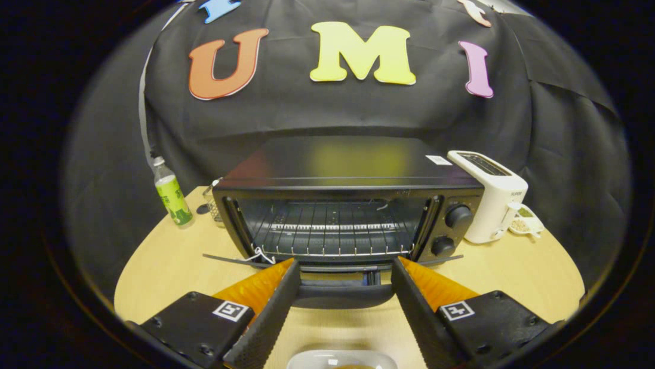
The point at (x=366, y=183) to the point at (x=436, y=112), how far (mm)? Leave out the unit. 537
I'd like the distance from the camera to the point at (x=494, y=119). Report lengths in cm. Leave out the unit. 53.0
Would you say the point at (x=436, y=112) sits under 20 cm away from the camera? No.
